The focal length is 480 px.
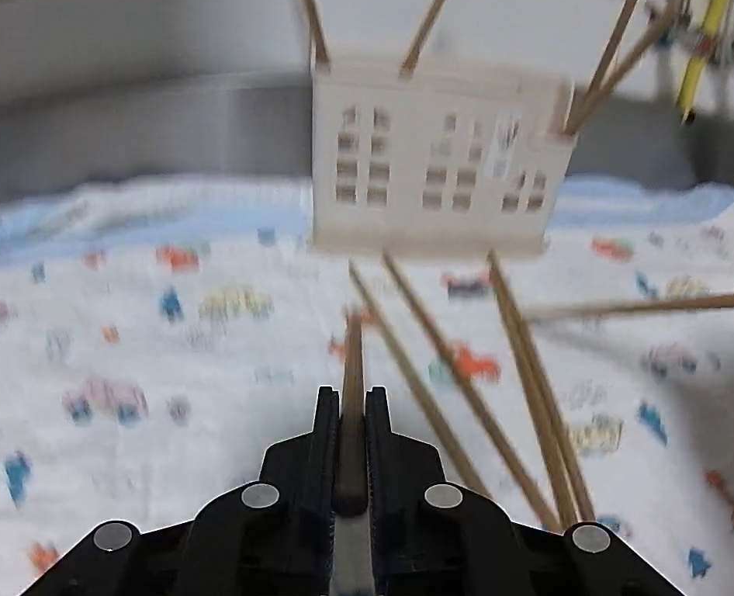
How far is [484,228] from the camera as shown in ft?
1.167

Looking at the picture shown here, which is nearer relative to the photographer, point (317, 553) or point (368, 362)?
point (317, 553)

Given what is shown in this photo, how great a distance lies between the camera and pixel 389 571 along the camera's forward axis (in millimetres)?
67

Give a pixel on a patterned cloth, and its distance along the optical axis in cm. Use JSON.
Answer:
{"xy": [116, 400], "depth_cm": 24.7}

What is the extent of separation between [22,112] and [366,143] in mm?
301

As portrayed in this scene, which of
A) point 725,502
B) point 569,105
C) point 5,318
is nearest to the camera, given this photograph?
point 725,502

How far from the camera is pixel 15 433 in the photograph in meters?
0.216

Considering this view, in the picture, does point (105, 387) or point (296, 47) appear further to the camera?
point (296, 47)

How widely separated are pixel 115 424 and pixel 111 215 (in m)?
0.206

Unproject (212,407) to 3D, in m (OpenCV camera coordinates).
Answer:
(-0.086, 0.061, 0.252)

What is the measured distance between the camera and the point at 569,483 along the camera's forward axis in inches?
8.99

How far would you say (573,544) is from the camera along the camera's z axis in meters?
0.064

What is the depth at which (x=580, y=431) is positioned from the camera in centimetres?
25.4

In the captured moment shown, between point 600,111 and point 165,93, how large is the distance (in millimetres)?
427

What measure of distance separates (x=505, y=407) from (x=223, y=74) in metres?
0.341

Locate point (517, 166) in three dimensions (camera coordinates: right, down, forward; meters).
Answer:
(0.109, -0.093, 0.322)

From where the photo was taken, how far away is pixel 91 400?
244 mm

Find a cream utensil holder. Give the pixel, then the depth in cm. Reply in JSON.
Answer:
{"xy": [438, 164], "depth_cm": 31.6}

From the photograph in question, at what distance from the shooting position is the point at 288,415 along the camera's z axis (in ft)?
0.831

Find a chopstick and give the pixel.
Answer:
(353, 358)
